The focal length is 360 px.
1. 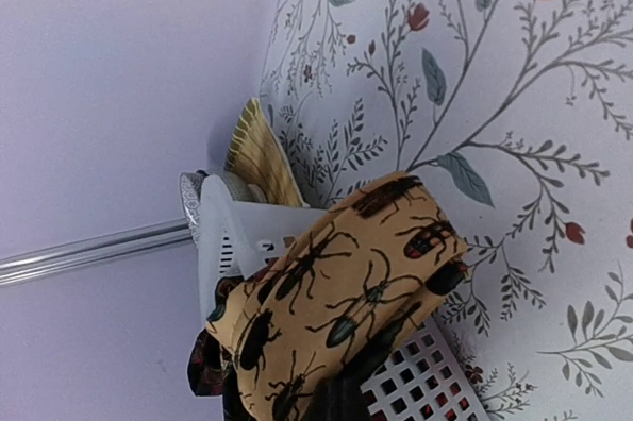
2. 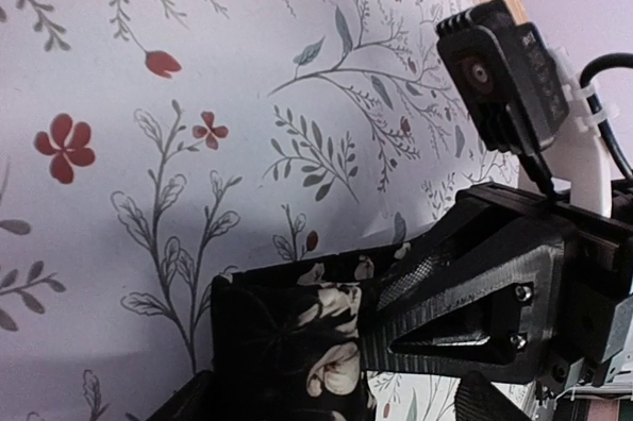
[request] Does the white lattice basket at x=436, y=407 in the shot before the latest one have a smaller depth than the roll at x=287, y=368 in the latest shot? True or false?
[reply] false
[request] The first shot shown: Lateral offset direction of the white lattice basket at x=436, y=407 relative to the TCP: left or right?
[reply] right
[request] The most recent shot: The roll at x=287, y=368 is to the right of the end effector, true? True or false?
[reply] false
